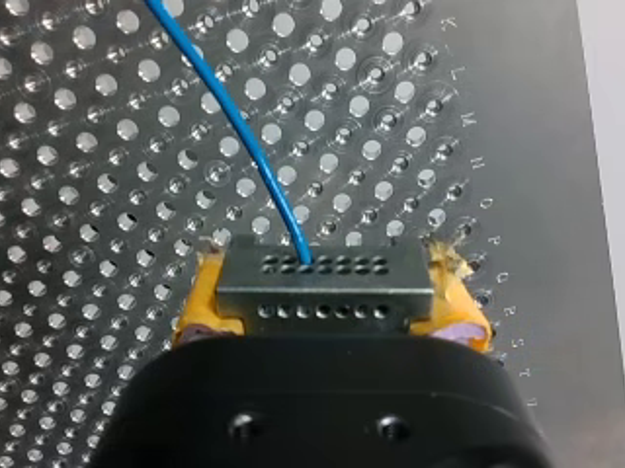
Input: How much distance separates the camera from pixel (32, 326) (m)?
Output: 0.310 m
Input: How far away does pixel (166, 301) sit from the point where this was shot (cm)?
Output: 29.8 cm
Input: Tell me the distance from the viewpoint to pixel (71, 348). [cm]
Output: 31.7 cm
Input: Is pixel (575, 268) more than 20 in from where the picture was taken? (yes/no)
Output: No
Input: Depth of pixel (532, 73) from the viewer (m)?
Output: 0.242 m
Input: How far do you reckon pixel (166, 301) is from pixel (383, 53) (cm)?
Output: 16.0 cm
